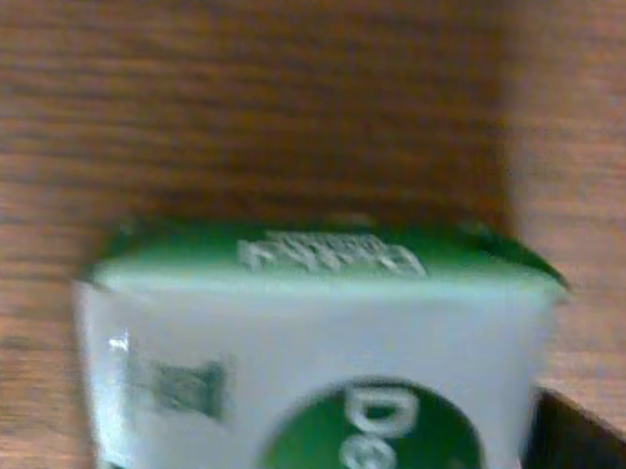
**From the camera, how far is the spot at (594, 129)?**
9.4 cm.

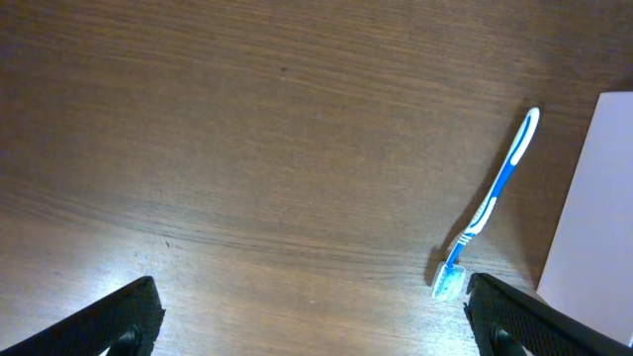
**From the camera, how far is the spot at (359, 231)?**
30.5 cm.

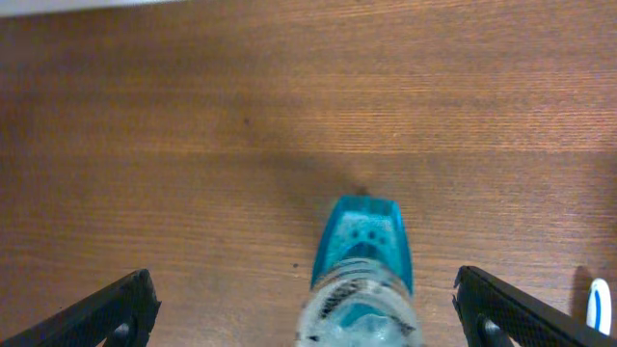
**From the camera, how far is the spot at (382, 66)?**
26.3 cm.

